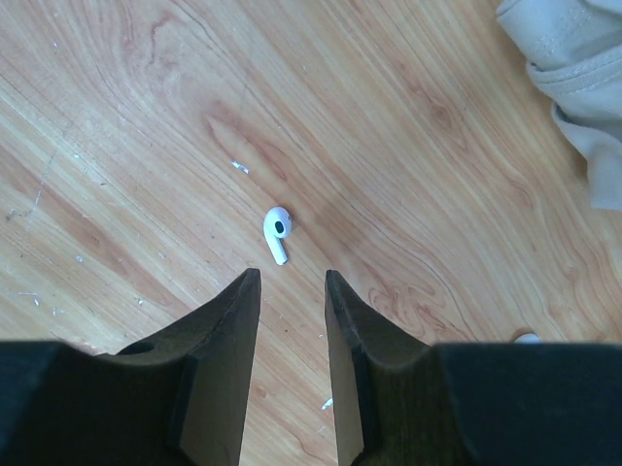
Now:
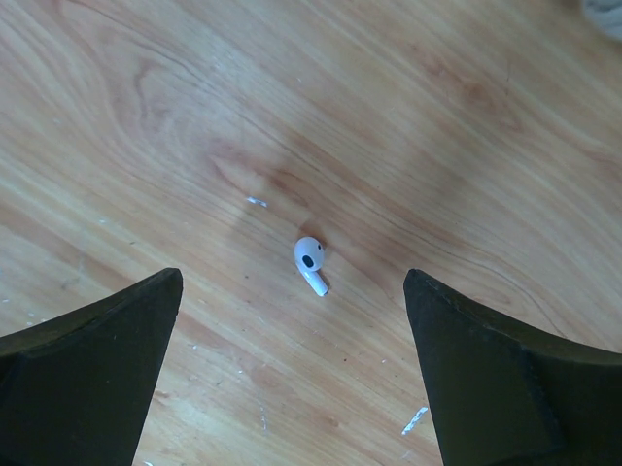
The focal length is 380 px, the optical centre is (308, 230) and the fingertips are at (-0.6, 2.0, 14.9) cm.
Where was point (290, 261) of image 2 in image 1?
[257, 228]
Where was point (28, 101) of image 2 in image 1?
[29, 17]
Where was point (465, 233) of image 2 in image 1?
[410, 228]
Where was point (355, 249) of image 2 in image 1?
[317, 225]
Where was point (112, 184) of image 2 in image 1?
[98, 121]
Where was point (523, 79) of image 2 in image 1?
[475, 111]
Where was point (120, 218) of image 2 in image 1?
[98, 157]
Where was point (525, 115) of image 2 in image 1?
[472, 139]
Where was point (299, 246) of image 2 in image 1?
[271, 214]
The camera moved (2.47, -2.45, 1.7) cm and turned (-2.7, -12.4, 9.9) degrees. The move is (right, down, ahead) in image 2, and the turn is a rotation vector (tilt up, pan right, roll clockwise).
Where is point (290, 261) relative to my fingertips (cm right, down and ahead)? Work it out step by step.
Same point in image 1: (257, 228)
Lens distortion: small
Without the rotation = (257, 228) rotated by (2.7, 12.4, -9.9) degrees = (338, 212)
Disparity in y = 212 − 261 = -49 px
Pixels from centre = 212 − 230 = -18 px
Depth = (focal length × move down − pixels from centre × move ahead) ÷ disparity = (380 × (-2.45) − (-18) × 1.7) ÷ (-49) = (-931 − (-30.6)) ÷ (-49) = -900.4 ÷ (-49) = 18.4 cm
Right of the camera = (x − centre x) × depth ÷ focal length = (290 − 308) × 18.4 ÷ 380 = -0.9 cm
Down from the camera = (y − centre y) × depth ÷ focal length = (261 − 230) × 18.4 ÷ 380 = 1.5 cm
Offset = (right, down, depth) − fingertips = (-0.9, 1.5, 18.4) − (-0.6, 2.0, 14.9) = (-0.3, -0.5, 3.5) cm
Would closing now pinch that exact spot? no
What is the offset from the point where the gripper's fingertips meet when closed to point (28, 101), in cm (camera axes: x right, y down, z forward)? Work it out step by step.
Same point in image 1: (29, 17)
Lens distortion: small
Without the rotation = (29, 17) rotated by (2.7, 12.4, -9.9) degrees = (106, 62)
Disparity in x = 106 − 28 = 78 px
Pixels from centre = 106 − 308 = -202 px
Depth = (focal length × move right − pixels from centre × move ahead) ÷ disparity = (380 × 2.47 − (-202) × 1.7) ÷ 78 = (938.6 − (-343.4)) ÷ 78 = 1282 ÷ 78 = 16.4 cm
Right of the camera ≈ -12.3 cm
Down from the camera ≈ -5.7 cm
Offset = (right, down, depth) − fingertips = (-12.3, -5.7, 16.4) − (-0.6, 2.0, 14.9) = (-11.7, -7.7, 1.5) cm
Would closing now pinch that exact spot? no
